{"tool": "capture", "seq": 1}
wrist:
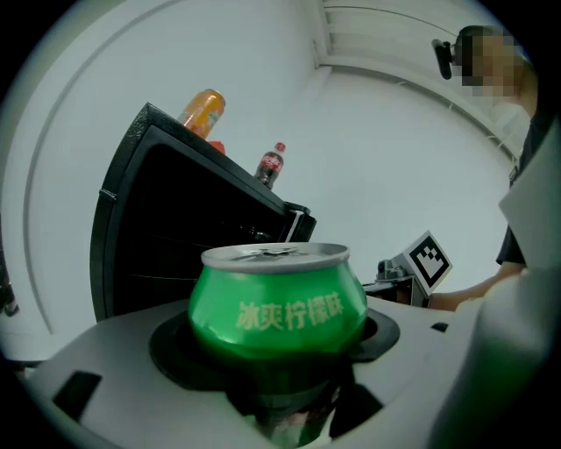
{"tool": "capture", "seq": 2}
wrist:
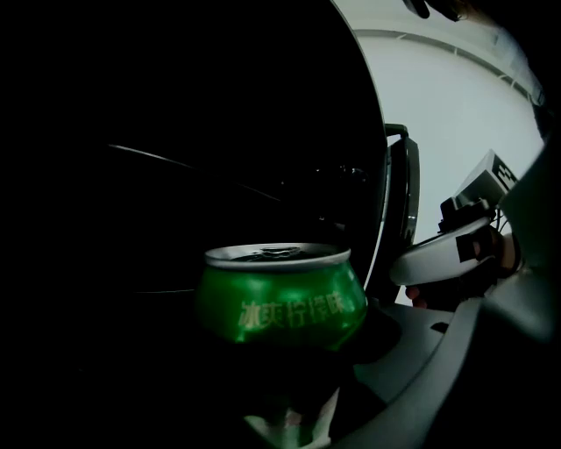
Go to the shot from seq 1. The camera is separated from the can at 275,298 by 0.052m.
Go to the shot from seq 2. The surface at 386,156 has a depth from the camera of 0.175m.
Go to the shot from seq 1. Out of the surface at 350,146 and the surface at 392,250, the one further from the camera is the surface at 350,146.
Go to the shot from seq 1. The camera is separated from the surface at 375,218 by 0.575m.
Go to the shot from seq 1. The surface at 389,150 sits 0.577m from the camera.
